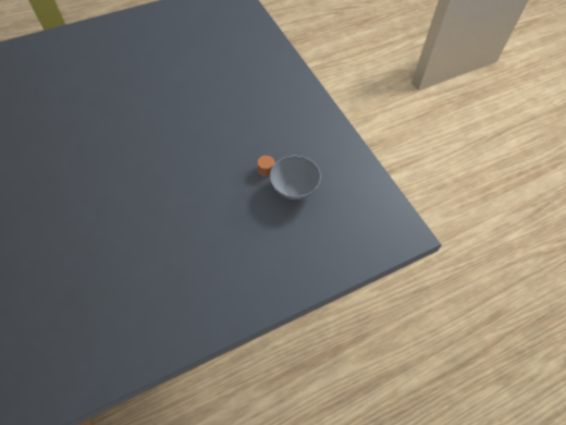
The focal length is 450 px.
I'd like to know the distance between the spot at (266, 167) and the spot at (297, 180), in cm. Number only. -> 7.3
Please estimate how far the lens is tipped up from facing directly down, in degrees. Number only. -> 30
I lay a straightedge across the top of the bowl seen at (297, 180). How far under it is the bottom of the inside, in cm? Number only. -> 4.4
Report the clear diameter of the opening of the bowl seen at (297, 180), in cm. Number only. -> 9.8
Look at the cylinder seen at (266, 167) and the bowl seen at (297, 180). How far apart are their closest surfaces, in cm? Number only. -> 1.2
